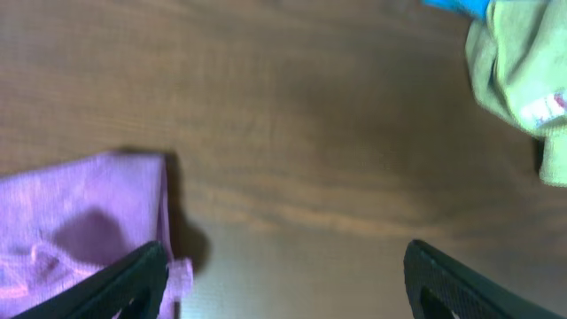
<question>can u tell if the cloth at (83, 212) is left or right of gripper</question>
<answer>left</answer>
<question>How much more must the gripper move forward for its fingers to be level with the cloth at (83, 212) in centimeters? Just the number.</question>
<answer>13</answer>
